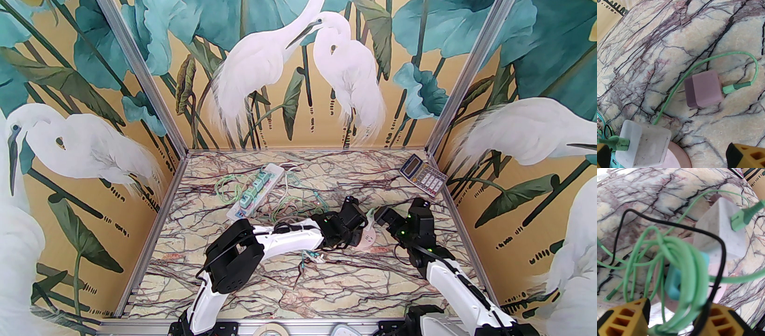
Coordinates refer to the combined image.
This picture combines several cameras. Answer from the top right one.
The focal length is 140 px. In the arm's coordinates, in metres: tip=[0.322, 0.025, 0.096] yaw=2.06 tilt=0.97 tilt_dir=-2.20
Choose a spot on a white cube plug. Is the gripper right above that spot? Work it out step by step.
White cube plug: at (643, 143)
Going straight down, the gripper lands at: (712, 133)
Offset right in the image ~ -0.050 m
Offset up in the image ~ -0.006 m
Image right, in the arm's axes = (cos(yaw), sin(yaw)) = (cos(2.06), sin(2.06)) = (-0.470, 0.883)
Image up, in the arm's axes = (-sin(yaw), cos(yaw)) = (-0.883, -0.470)
Move = offset right * image right + offset up * image up = -0.050 * (-0.470, 0.883) + (-0.006) * (-0.883, -0.470) = (0.029, -0.041) m
New position = tip + move = (0.322, 0.025) + (0.029, -0.041) = (0.351, -0.016) m
Length of the move = sqrt(0.029**2 + (-0.041)**2) = 0.050 m
Lined up (within 0.02 m)? 0.050 >= 0.02, so no
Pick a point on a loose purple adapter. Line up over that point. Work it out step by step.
Loose purple adapter: at (703, 89)
Going straight down, the gripper lands at: (712, 133)
Offset right in the image ~ -0.001 m
Offset up in the image ~ 0.056 m
Image right, in the arm's axes = (cos(yaw), sin(yaw)) = (cos(2.06), sin(2.06)) = (-0.470, 0.883)
Image up, in the arm's axes = (-sin(yaw), cos(yaw)) = (-0.883, -0.470)
Move = offset right * image right + offset up * image up = -0.001 * (-0.470, 0.883) + 0.056 * (-0.883, -0.470) = (-0.049, -0.027) m
New position = tip + move = (0.322, 0.025) + (-0.049, -0.027) = (0.273, -0.002) m
Length of the move = sqrt((-0.049)**2 + (-0.027)**2) = 0.056 m
Lined up before the move (within 0.02 m)? 0.056 >= 0.02, so no
